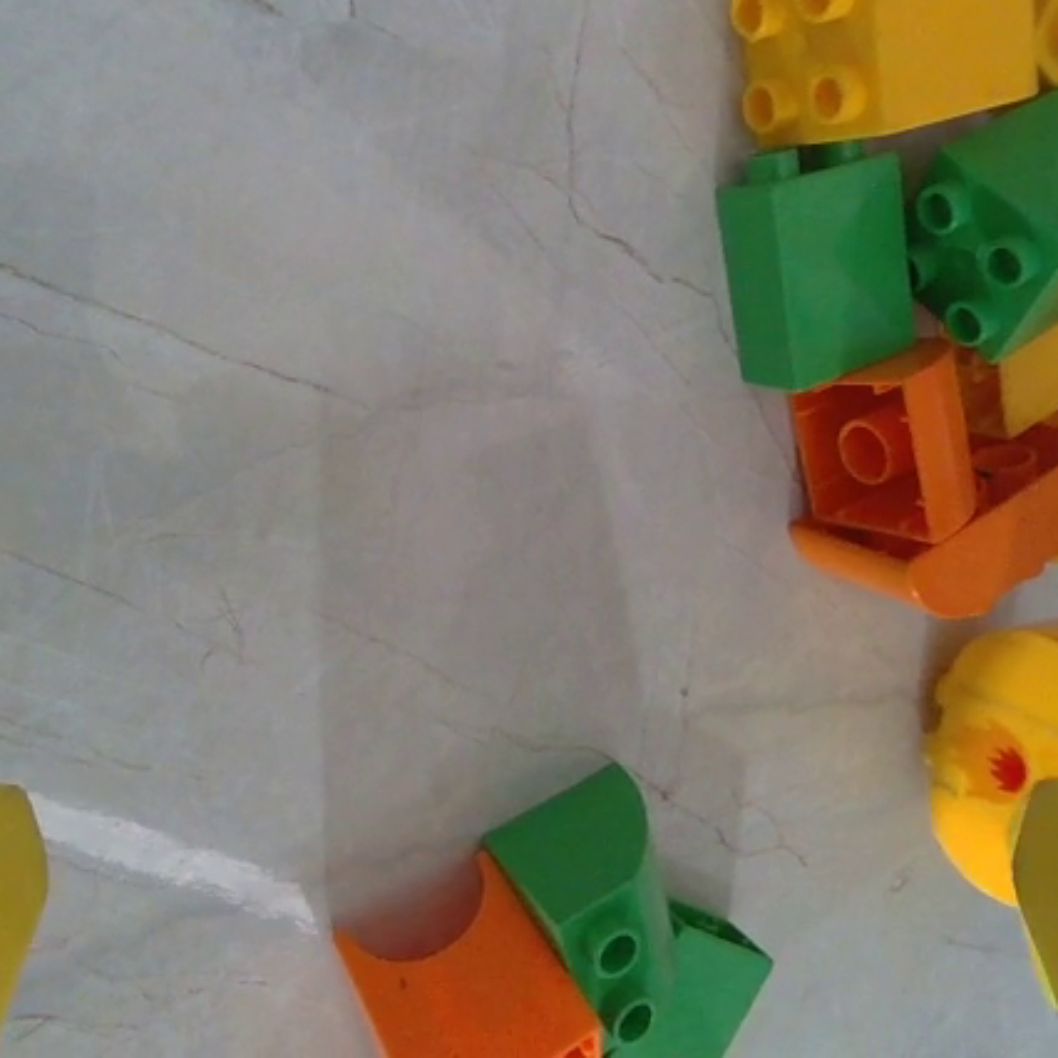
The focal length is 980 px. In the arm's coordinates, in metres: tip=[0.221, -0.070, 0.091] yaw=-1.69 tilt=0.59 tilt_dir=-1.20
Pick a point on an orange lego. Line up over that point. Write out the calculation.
Orange lego: pixel (877, 435)
Where the gripper would land: (286, 610)
Gap right in the picture ≈ 0.106 m
Gap up in the picture ≈ 0.022 m
Picture right, in the arm's axes = (cos(yaw), sin(yaw)) = (cos(-1.69), sin(-1.69)) = (-0.119, -0.993)
Picture up, in the arm's axes = (-sin(yaw), cos(yaw)) = (0.993, -0.119)
Move = gap right * picture right + gap up * picture up = 0.106 * (-0.119, -0.993) + 0.022 * (0.993, -0.119) = (0.009, -0.108) m
Target = tip + move = (0.221, -0.070) + (0.009, -0.108) = (0.230, -0.178) m
Distance to move = sqrt(0.009^2 + (-0.108)^2) = 0.108 m
Lined up before the move (within 0.02 m)? 0.108 >= 0.02, so no
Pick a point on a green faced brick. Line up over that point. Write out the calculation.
Green faced brick: pixel (1039, 207)
Where the gripper would land: (286, 610)
Gap right in the picture ≈ 0.125 m
Gap up in the picture ≈ 0.063 m
Picture right, in the arm's axes = (cos(yaw), sin(yaw)) = (cos(-1.69), sin(-1.69)) = (-0.119, -0.993)
Picture up, in the arm's axes = (-sin(yaw), cos(yaw)) = (0.993, -0.119)
Move = gap right * picture right + gap up * picture up = 0.125 * (-0.119, -0.993) + 0.063 * (0.993, -0.119) = (0.048, -0.132) m
Target = tip + move = (0.221, -0.070) + (0.048, -0.132) = (0.269, -0.202) m
Distance to move = sqrt(0.048^2 + (-0.132)^2) = 0.140 m
Lined up before the move (within 0.02 m)? 0.140 >= 0.02, so no
